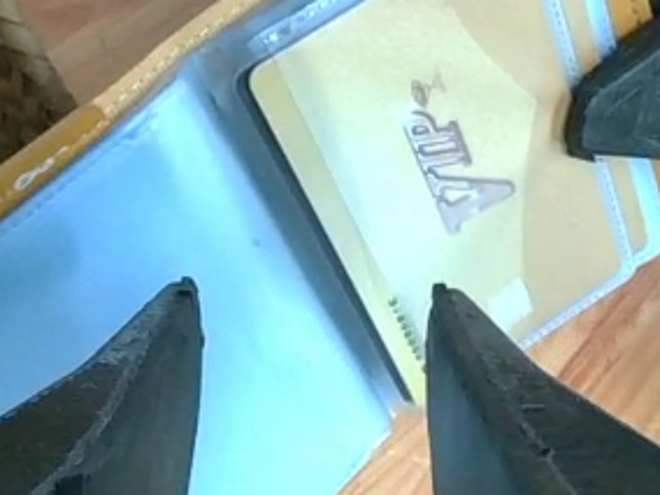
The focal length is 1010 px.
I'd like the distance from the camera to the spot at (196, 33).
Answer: About 16.2 centimetres from the camera.
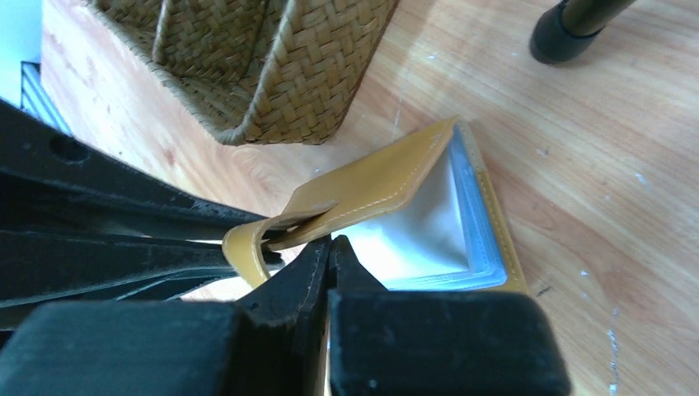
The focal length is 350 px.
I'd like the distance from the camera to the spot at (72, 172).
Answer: About 9.7 centimetres from the camera.
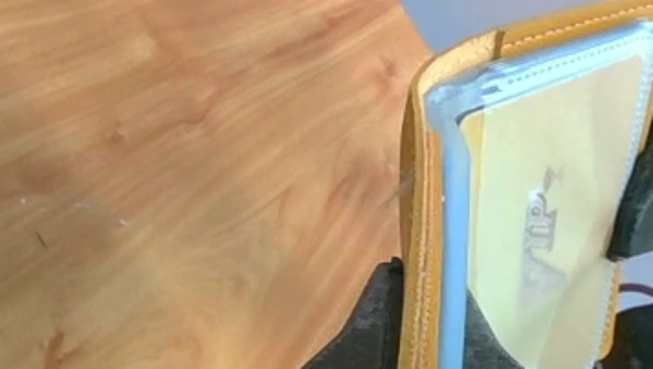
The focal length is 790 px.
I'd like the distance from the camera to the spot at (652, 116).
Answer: About 19.6 centimetres from the camera.
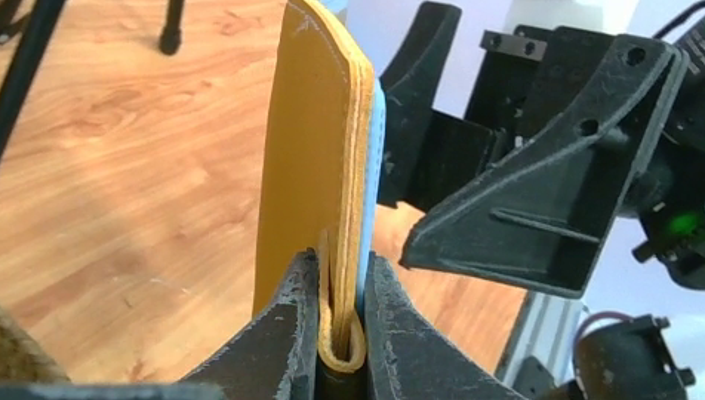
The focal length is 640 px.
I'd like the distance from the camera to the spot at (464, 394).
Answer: About 7.4 centimetres from the camera.
